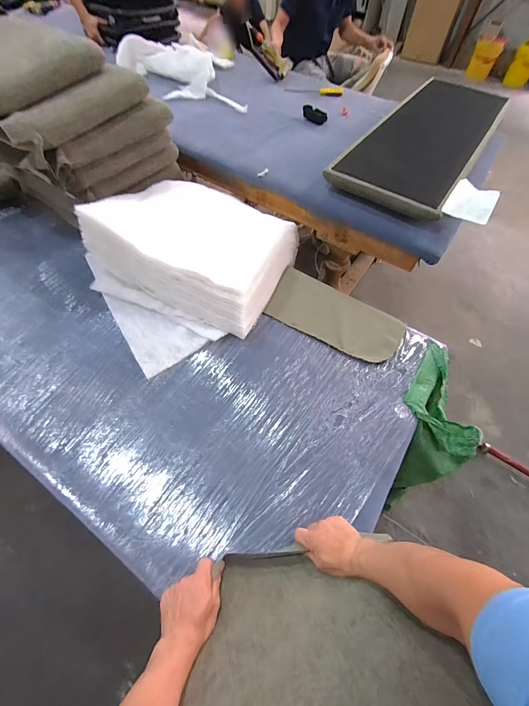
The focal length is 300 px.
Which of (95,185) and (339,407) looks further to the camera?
(95,185)

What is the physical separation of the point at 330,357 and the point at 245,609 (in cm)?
57.9

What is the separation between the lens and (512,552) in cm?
113.9

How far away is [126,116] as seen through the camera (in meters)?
0.851

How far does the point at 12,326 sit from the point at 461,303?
207.5cm

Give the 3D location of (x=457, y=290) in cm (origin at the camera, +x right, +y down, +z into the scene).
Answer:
(112.3, -36.1, 175.3)

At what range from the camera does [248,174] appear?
1133mm

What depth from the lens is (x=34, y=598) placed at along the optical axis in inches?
42.67

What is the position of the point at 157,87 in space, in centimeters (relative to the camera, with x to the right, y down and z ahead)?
(-51.2, -126.6, 143.9)

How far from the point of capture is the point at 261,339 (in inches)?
34.32

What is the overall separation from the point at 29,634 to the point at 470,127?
2.482 m

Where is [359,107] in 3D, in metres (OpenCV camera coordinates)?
(0.440, -1.135, 1.398)

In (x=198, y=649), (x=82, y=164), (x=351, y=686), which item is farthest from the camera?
(x=82, y=164)

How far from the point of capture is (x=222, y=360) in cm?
82.8

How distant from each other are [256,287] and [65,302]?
56.9 cm

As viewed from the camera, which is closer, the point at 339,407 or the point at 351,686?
the point at 351,686

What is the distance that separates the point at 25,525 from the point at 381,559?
1.372 m

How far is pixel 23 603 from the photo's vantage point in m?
1.074

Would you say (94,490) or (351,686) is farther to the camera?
(94,490)

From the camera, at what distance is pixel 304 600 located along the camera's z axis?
19.42 inches

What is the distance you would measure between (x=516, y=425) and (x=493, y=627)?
1.620 meters

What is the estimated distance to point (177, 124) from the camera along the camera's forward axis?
1.219 meters

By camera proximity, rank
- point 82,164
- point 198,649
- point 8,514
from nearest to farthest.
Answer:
point 198,649, point 82,164, point 8,514
